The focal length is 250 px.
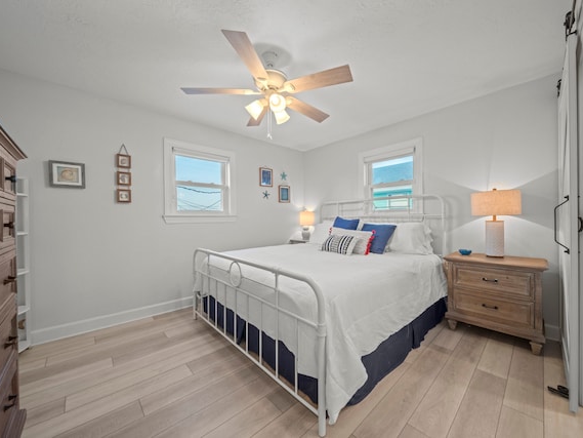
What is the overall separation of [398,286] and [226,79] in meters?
2.32

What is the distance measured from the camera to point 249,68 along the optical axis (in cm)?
168

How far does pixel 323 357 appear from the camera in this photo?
3.95 feet

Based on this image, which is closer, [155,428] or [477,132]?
[155,428]

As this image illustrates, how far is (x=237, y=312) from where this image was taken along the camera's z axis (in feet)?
6.43

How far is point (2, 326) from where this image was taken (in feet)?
3.51

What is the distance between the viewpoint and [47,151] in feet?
7.99

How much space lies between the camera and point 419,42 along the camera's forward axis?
1758 mm

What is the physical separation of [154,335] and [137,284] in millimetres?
721

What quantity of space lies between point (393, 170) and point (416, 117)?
2.31 ft

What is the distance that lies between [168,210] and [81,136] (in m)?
1.07

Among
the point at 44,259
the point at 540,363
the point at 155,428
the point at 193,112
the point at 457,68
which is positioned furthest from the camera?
the point at 193,112

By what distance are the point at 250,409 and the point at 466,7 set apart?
2.76 m

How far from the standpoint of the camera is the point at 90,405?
1.56m

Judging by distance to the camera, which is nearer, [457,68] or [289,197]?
[457,68]

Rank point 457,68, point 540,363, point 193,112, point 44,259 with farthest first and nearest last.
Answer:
point 193,112
point 44,259
point 457,68
point 540,363

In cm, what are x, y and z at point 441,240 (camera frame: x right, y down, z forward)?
(176, 25, 275)

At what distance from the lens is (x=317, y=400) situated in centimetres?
138

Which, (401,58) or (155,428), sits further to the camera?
(401,58)

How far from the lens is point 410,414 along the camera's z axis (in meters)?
1.33

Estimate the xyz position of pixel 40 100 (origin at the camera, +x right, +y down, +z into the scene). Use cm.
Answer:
(-228, -109, 241)

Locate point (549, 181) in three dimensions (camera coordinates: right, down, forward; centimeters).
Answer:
(235, -34, 207)

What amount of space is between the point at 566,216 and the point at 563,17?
1313 mm
